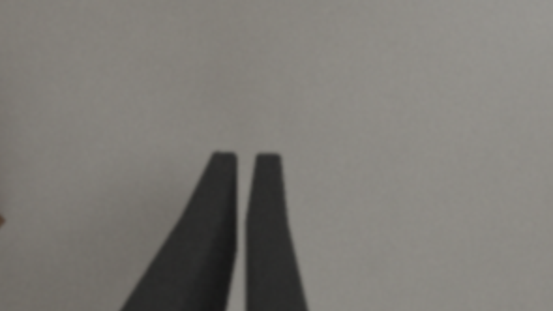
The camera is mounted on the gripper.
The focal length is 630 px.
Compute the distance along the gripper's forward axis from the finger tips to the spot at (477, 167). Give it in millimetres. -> about 27 mm
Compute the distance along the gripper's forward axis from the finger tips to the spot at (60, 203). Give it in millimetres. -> about 16 mm
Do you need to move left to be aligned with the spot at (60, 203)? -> yes
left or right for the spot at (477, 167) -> right
